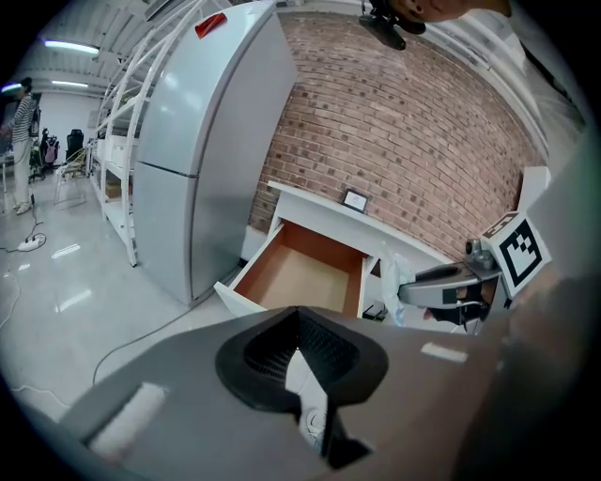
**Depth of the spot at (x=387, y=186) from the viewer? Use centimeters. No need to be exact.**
76

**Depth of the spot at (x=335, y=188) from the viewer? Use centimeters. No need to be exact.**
84

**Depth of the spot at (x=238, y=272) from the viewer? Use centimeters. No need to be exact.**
104

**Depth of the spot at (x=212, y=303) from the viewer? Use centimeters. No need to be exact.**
69

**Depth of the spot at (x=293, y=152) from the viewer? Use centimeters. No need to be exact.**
83

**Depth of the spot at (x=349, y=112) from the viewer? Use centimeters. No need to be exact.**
68

